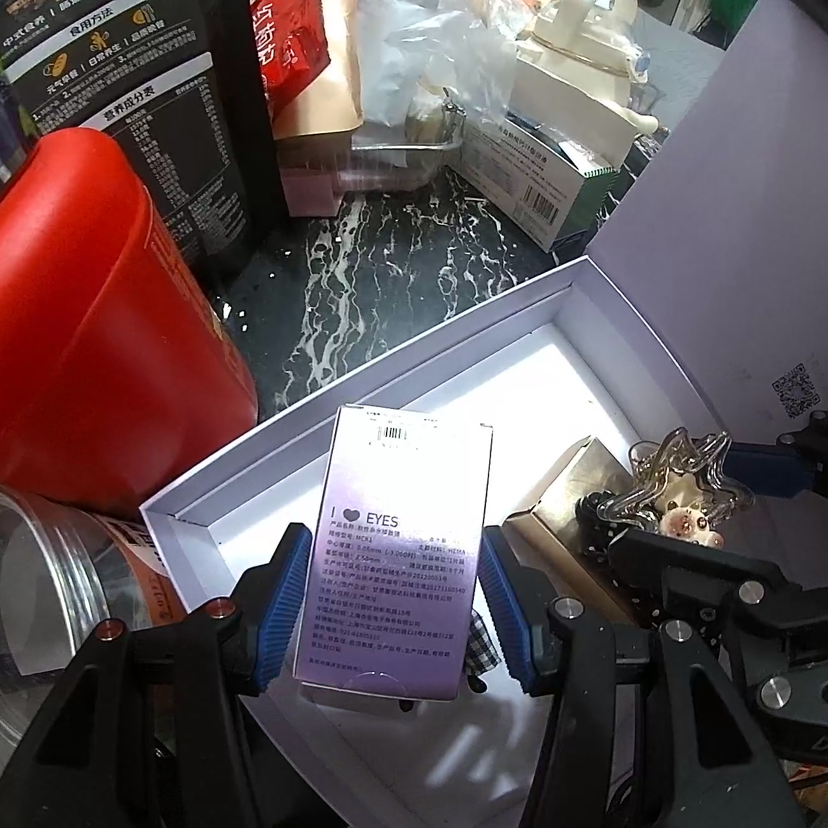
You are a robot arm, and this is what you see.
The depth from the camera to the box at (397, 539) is 11.0 centimetres.
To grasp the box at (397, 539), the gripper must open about 4.8 centimetres.
